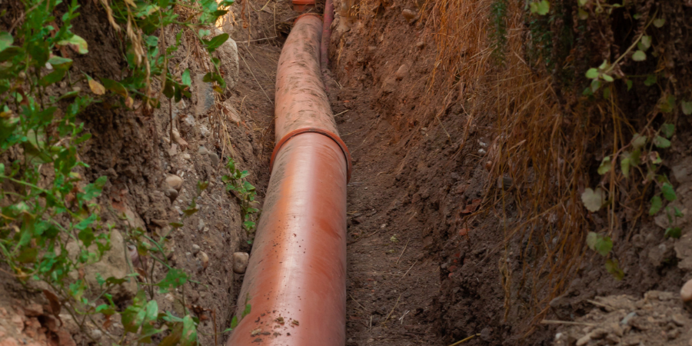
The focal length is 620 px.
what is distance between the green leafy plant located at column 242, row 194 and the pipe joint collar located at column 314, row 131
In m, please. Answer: 0.25 m
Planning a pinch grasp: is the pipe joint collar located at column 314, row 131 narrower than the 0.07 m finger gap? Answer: no
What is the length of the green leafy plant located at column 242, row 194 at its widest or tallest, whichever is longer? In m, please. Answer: 0.17 m
